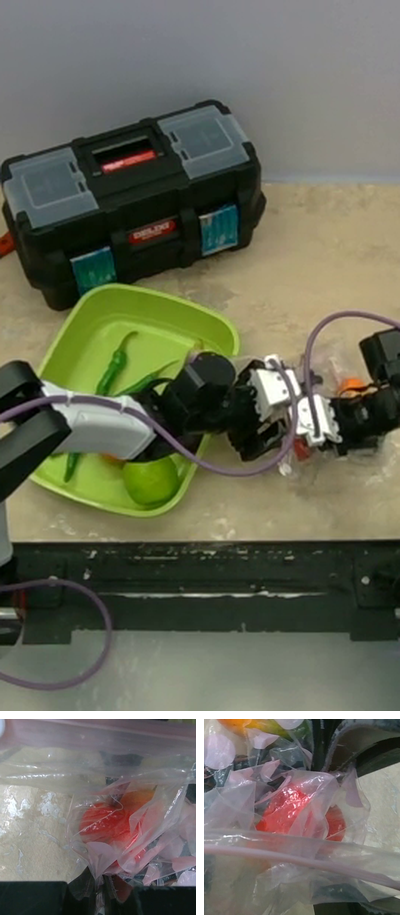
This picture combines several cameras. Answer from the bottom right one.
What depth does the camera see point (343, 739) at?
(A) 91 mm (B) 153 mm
(A)
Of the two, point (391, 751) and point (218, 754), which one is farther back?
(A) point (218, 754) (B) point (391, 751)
(A)
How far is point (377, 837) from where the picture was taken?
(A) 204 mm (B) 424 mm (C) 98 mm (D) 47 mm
(A)
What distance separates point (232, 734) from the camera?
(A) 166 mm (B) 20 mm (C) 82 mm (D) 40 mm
(A)
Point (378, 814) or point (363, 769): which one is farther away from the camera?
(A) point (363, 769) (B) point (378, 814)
(B)
